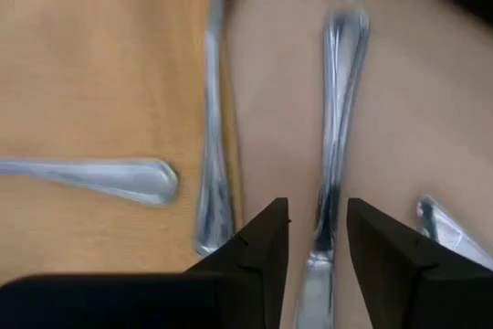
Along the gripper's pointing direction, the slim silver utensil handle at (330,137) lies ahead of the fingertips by 4.2 cm.
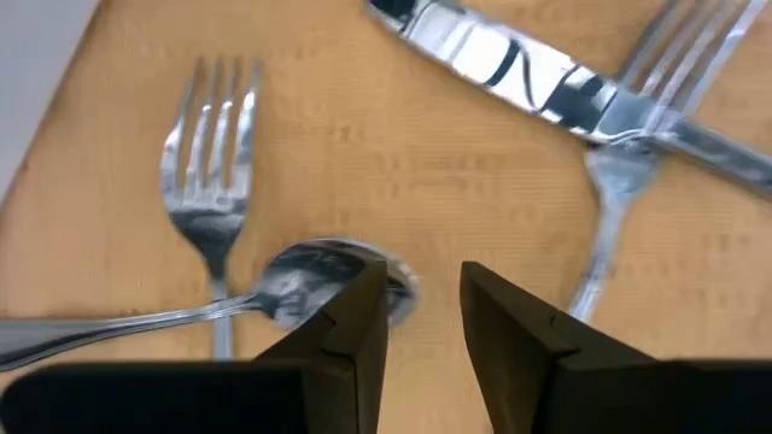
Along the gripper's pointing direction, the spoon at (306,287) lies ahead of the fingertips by 2.8 cm.
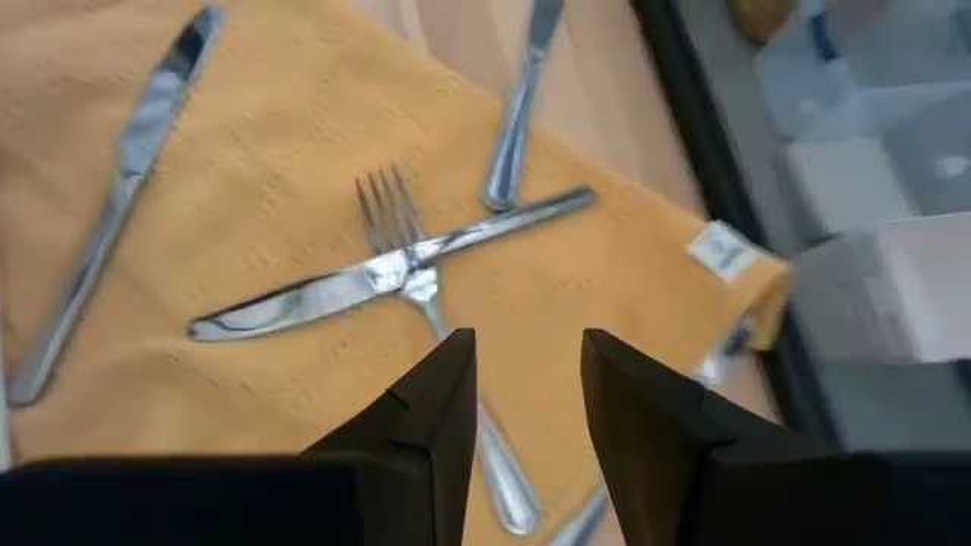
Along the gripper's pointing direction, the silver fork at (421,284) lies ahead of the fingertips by 14.2 cm.
